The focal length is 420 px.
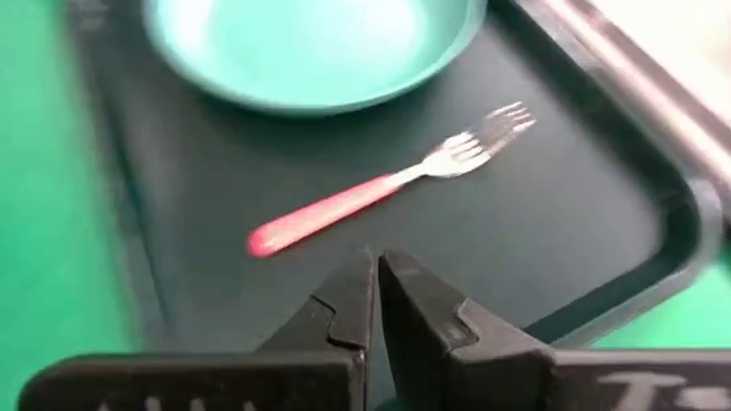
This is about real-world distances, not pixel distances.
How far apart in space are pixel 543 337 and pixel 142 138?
296 mm

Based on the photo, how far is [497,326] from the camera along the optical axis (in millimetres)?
67

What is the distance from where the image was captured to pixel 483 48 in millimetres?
347

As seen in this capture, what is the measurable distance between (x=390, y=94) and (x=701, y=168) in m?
0.211

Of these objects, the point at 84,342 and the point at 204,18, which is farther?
the point at 204,18

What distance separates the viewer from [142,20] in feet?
1.156

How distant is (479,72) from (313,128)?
14.0 centimetres

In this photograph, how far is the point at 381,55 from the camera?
336 millimetres

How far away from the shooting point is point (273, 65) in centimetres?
32.8

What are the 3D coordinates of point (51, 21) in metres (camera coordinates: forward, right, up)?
(0.351, -0.275, 0.161)

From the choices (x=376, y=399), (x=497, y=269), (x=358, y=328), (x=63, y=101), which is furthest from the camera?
(x=63, y=101)

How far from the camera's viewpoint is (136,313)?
24.9 centimetres

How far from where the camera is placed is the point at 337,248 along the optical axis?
10.69 inches

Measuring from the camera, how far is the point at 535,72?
33.8 cm

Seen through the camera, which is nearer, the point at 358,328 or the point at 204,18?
the point at 358,328

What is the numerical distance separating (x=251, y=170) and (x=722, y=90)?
1.250ft

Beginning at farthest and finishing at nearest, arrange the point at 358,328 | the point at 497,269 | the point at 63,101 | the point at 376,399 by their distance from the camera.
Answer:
the point at 63,101
the point at 497,269
the point at 376,399
the point at 358,328

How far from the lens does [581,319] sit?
246 millimetres

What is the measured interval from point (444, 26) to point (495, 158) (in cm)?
11.2

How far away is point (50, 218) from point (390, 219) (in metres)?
0.230

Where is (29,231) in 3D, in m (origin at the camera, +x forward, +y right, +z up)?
(0.270, -0.224, -0.018)

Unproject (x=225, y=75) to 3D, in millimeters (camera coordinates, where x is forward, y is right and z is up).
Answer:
(312, -106, 99)

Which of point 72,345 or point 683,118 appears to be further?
point 683,118
